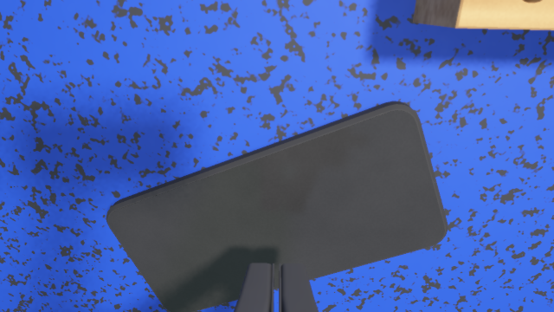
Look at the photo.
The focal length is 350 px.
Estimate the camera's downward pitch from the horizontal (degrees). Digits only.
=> 67
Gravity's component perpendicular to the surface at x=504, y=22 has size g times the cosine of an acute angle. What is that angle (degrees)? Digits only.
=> 2
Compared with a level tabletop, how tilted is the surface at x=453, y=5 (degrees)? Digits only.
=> 90
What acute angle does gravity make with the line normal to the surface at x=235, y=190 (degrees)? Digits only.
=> 0
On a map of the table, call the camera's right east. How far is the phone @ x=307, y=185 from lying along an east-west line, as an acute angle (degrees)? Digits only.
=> 22
